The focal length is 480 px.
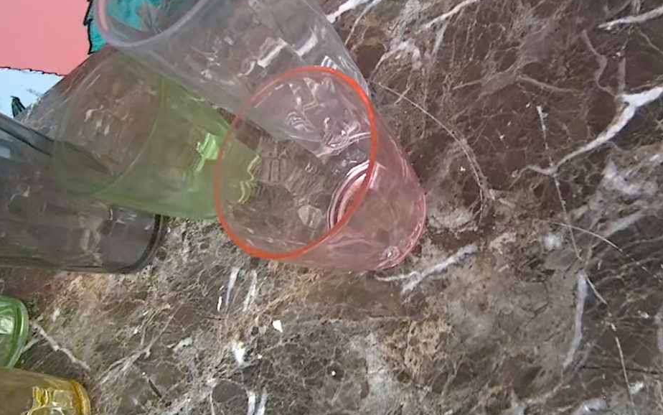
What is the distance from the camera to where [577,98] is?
242mm

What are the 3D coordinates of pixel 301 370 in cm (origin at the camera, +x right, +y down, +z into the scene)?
(-1.5, 8.7, 28.9)

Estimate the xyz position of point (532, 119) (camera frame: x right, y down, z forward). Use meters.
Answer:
(0.112, -0.046, 0.252)

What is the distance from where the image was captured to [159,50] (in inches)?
8.29

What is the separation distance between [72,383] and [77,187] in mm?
156

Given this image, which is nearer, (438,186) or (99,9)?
(99,9)

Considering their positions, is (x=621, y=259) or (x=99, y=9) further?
(x=99, y=9)

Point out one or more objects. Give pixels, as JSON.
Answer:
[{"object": "pink glass", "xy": [318, 173]}]

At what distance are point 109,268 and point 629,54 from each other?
357 mm

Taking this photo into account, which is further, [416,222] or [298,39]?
[416,222]

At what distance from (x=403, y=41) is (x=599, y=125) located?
13.7 centimetres

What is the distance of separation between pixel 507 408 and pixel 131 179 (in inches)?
8.76

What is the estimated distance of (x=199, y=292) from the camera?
0.35 m

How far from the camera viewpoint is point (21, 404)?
0.33 m

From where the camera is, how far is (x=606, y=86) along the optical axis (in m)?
0.23

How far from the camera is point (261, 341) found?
31.0 cm

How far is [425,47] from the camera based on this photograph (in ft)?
0.99

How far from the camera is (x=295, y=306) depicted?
303 millimetres
